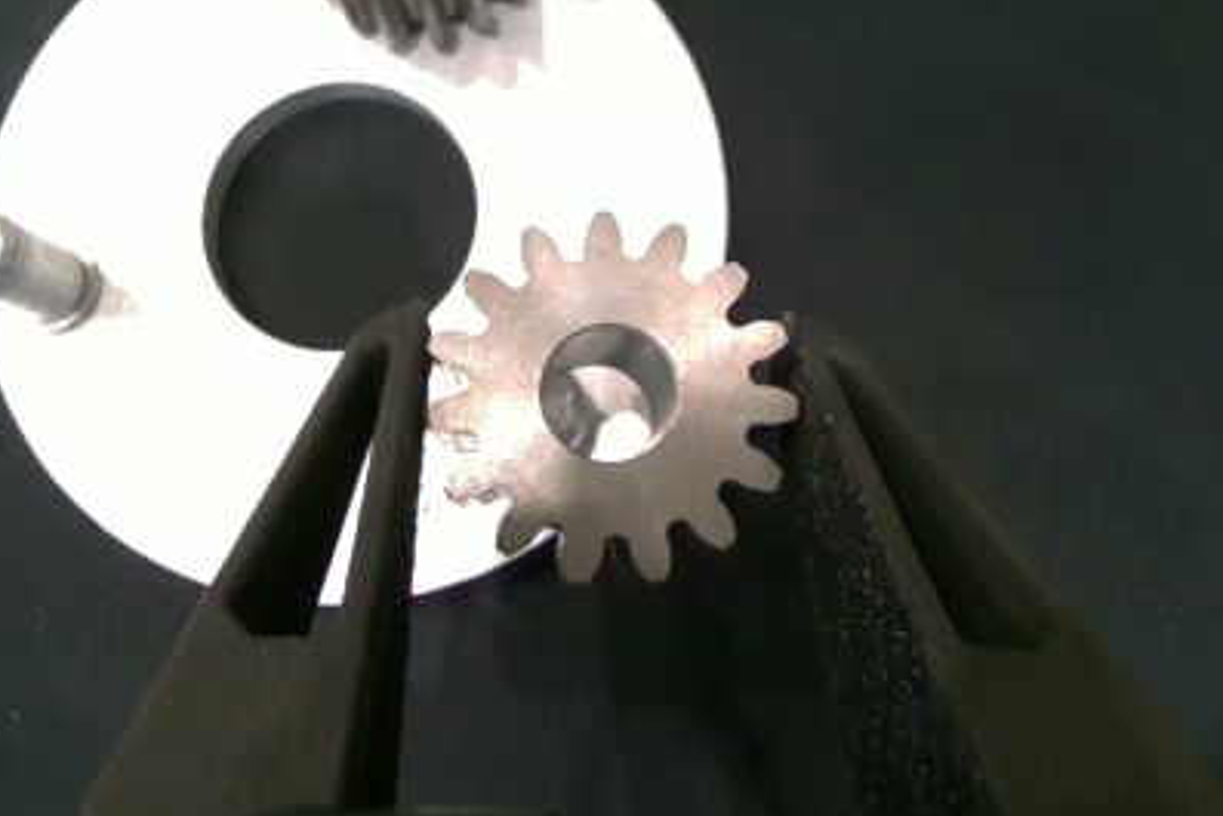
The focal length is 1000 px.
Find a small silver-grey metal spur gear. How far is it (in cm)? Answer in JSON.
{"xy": [611, 469], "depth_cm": 10.8}
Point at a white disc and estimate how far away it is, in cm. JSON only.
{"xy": [204, 44], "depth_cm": 19.1}
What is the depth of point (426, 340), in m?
0.109
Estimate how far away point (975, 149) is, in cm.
18.0
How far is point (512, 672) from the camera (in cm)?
17.2
